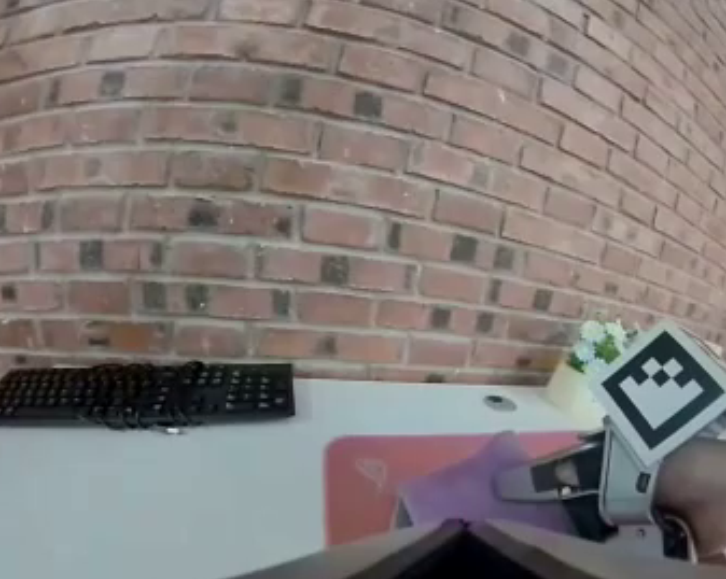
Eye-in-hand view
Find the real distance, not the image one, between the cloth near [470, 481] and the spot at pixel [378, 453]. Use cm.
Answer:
Close to 12.2 cm.
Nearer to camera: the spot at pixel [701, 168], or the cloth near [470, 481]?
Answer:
The cloth near [470, 481] is closer.
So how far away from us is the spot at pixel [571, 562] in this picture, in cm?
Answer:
Roughly 5.0 cm.
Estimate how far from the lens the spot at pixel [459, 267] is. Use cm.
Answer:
Around 51.2 cm.
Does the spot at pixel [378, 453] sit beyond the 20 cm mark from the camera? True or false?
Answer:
True
